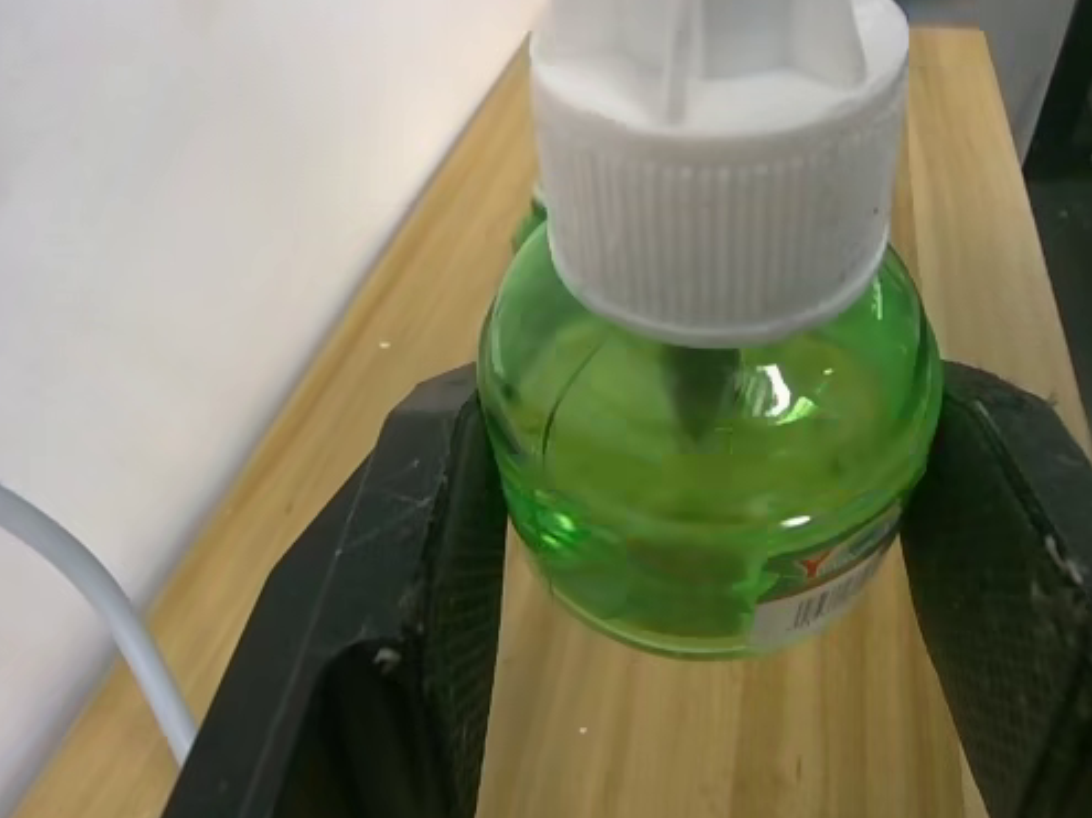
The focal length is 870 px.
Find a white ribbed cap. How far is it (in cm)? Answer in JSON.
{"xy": [722, 38], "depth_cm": 5.4}
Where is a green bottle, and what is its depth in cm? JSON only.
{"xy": [711, 367], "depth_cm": 6.6}
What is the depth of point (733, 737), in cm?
24.9
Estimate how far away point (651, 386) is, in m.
0.067
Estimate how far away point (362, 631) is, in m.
0.058
